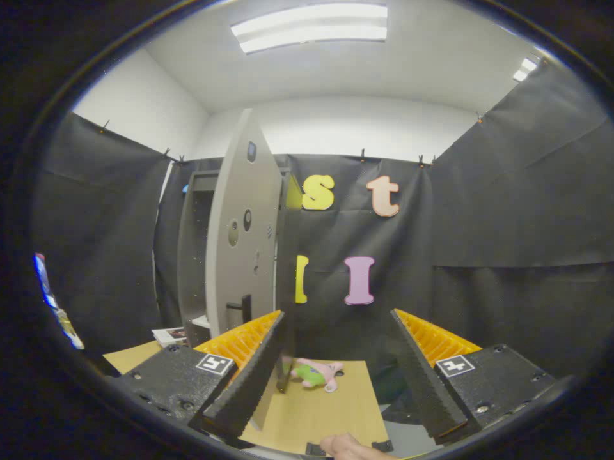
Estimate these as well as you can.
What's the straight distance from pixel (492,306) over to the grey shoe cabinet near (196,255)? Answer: Best guess: 110.4 centimetres.
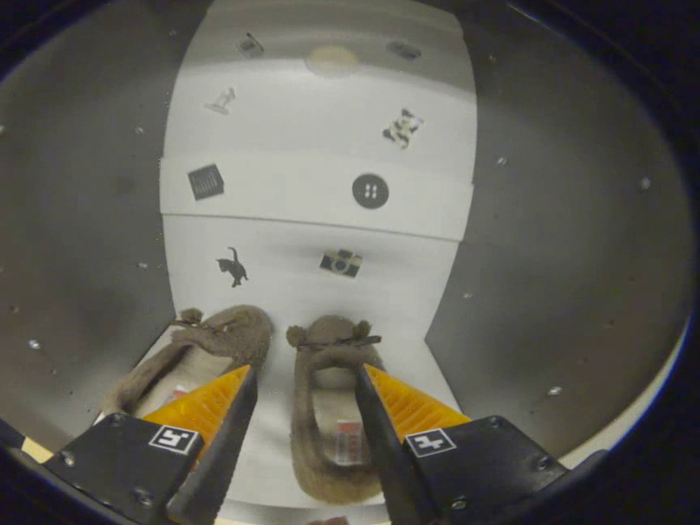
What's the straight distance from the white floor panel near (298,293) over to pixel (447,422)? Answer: Best guess: 23.2 centimetres.
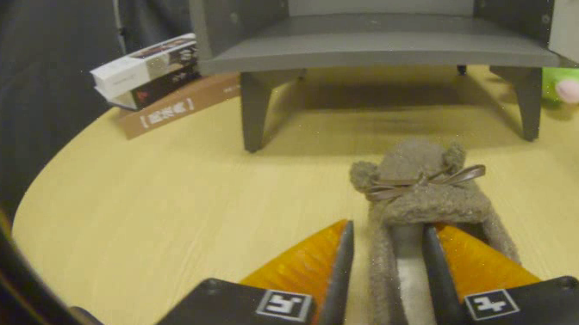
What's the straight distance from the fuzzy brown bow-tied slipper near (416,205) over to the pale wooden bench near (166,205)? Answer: Best guess: 24.2 centimetres.
